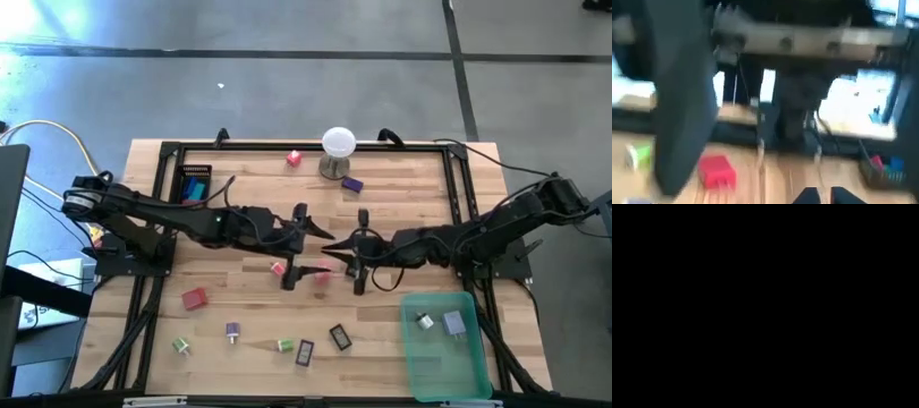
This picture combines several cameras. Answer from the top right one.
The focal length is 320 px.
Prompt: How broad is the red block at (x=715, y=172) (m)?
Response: Around 0.054 m

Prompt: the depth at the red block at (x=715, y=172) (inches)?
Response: Around 18.9 in

